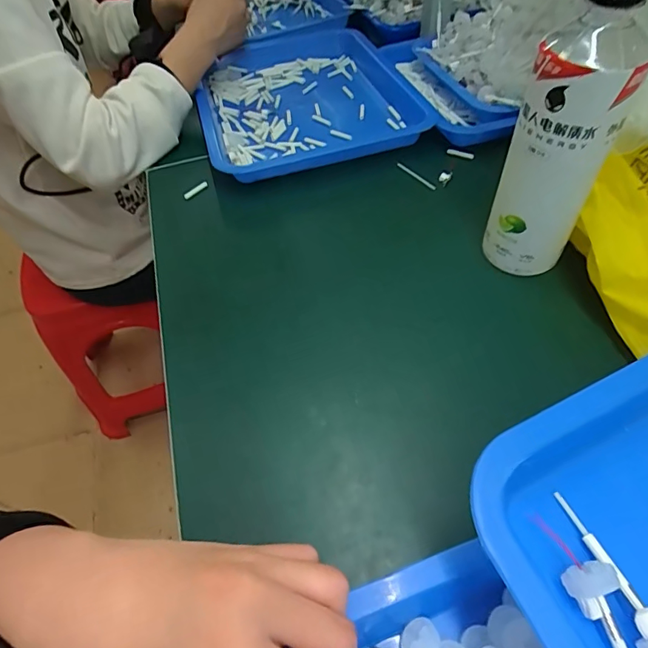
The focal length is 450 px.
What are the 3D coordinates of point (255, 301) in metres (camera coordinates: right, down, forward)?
(-0.069, -0.023, 0.451)

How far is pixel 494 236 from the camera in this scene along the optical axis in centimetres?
38.6

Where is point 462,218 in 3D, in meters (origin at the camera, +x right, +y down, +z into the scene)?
(0.147, -0.112, 0.474)

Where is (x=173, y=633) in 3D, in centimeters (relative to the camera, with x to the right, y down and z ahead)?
(-5.7, 11.8, 17.1)

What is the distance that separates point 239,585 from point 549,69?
0.333 m

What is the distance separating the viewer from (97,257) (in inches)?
27.84

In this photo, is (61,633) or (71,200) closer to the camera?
(61,633)

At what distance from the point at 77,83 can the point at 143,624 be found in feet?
1.665

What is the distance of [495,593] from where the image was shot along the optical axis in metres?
0.243

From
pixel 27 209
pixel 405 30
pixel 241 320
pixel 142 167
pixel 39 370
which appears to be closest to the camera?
pixel 241 320

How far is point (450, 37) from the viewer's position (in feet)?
1.971

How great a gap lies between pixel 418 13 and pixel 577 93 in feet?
1.789

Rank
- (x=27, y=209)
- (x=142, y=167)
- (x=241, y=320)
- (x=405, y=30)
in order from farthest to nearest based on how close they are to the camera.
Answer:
(x=405, y=30) → (x=27, y=209) → (x=142, y=167) → (x=241, y=320)

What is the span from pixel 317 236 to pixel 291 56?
16.35 inches

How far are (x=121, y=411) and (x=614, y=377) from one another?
41.51 inches

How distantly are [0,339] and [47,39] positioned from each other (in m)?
1.160

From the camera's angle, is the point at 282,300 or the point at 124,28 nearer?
the point at 282,300

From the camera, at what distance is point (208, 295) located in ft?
1.448

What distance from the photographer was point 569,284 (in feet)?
1.377

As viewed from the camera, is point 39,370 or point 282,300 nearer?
point 282,300

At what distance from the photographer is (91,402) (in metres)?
1.022

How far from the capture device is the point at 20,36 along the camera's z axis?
424 millimetres

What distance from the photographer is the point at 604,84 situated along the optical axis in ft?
0.875
